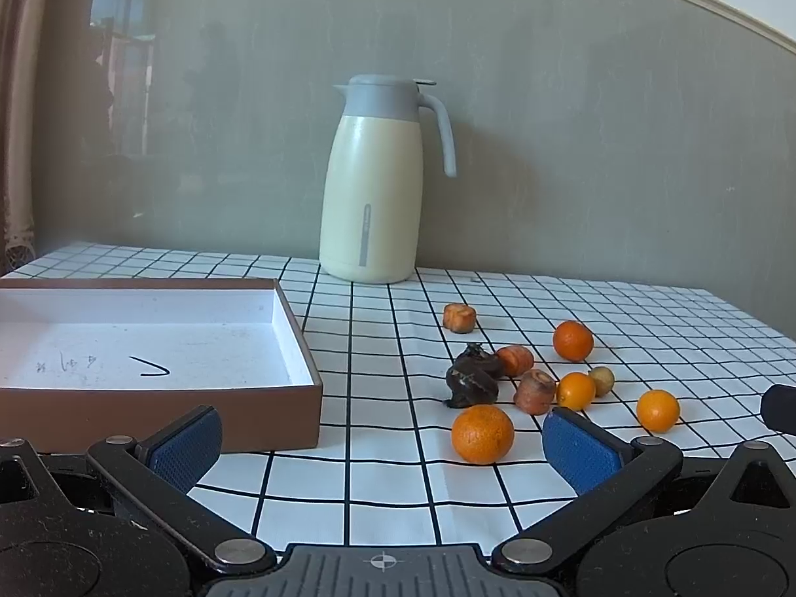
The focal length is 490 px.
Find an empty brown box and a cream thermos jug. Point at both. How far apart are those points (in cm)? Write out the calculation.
Empty brown box: at (90, 348), depth: about 37.4 cm
Cream thermos jug: at (375, 181), depth: about 61.1 cm
Gap in the image plane: about 31.2 cm
Depth gap = 61.1 - 37.4 = 23.7 cm
Total distance = sqrt(gap in the image plane^2 + depth gap^2) = sqrt(31.2^2 + 23.7^2) = 39.2 cm
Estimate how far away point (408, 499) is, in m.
0.265
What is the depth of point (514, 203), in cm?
76.1
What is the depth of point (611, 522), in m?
0.067
